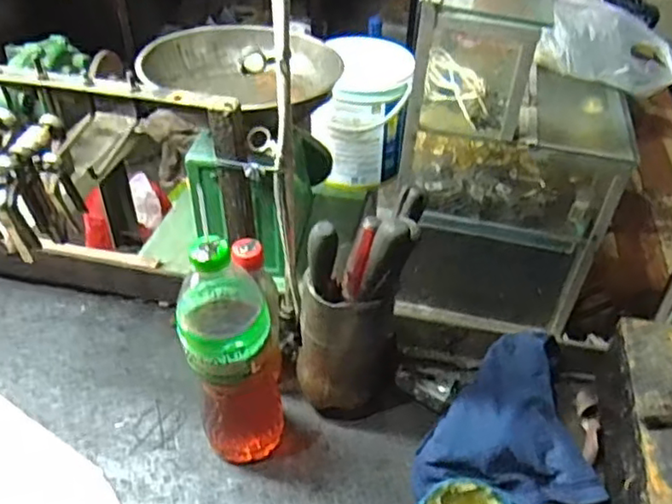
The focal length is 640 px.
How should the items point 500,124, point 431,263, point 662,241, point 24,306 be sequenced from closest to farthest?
1. point 500,124
2. point 431,263
3. point 24,306
4. point 662,241

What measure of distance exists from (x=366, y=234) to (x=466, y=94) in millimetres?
200

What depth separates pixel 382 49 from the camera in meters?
1.07

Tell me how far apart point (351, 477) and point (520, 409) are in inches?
7.32

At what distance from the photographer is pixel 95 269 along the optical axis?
0.85 meters

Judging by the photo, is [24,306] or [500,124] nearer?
[500,124]

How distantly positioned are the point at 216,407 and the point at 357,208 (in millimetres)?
570

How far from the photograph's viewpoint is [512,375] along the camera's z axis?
66.4cm

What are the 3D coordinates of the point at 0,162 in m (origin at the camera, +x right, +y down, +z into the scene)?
(-0.294, -0.079, 0.579)

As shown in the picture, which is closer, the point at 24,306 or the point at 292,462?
the point at 292,462

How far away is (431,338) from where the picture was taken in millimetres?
766

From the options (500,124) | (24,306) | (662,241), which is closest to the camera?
(500,124)

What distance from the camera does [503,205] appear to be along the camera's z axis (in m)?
0.71

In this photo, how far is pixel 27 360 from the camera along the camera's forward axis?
0.77m

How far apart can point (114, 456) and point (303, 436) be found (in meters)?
0.20

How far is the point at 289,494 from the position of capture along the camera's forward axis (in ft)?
2.10

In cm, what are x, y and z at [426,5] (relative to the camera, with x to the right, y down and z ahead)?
(8.2, -22.0, 56.8)

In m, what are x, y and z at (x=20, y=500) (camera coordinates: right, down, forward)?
(-0.306, 0.241, 0.637)

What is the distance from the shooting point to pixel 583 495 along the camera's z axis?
0.61 metres

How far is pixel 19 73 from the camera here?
0.61 meters

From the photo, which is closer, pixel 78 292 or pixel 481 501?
pixel 481 501

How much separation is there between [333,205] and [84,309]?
0.45m

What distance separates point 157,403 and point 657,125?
39.52 inches
